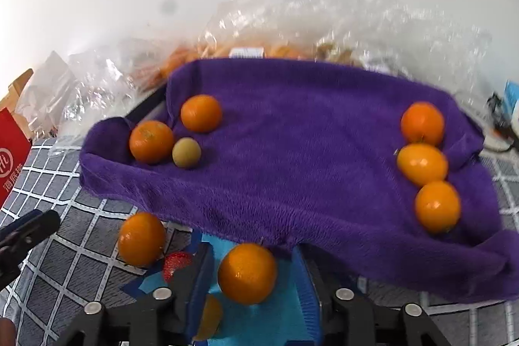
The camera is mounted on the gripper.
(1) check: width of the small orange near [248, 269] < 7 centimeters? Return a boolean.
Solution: True
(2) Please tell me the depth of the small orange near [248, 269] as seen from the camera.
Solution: 10.9 centimeters
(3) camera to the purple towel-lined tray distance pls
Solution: 17.7 centimeters
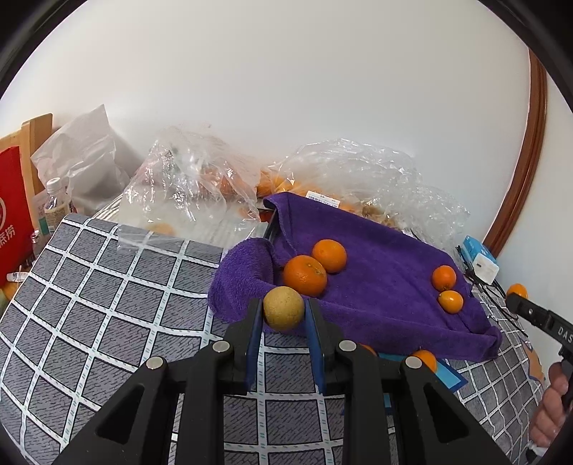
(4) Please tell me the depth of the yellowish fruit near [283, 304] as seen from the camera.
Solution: 10.8 centimeters
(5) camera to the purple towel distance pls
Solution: 22.4 centimeters
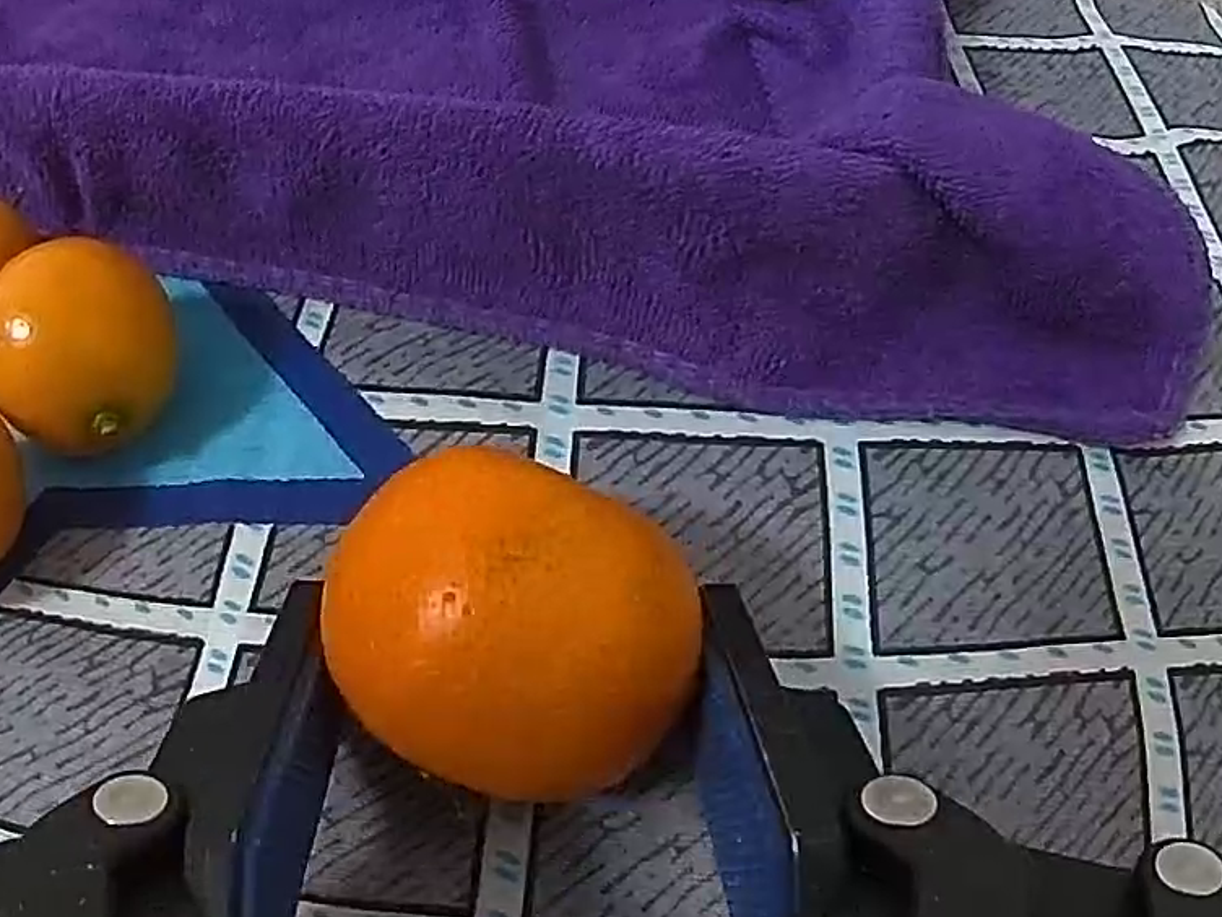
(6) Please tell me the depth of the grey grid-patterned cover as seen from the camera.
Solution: 11.9 centimeters
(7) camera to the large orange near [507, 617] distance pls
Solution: 9.4 centimeters
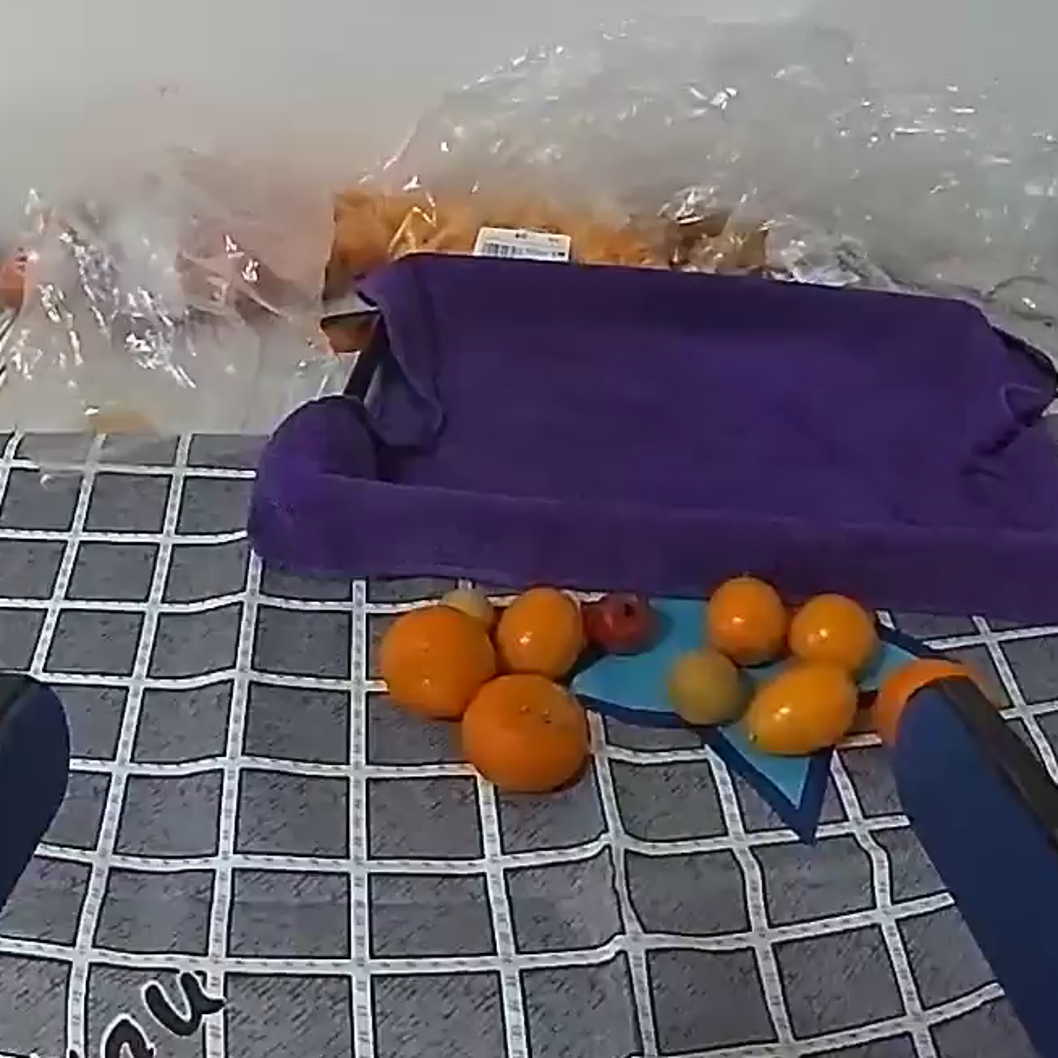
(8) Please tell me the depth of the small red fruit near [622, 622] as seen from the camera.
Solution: 35.6 centimeters
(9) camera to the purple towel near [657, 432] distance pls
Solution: 46.7 centimeters
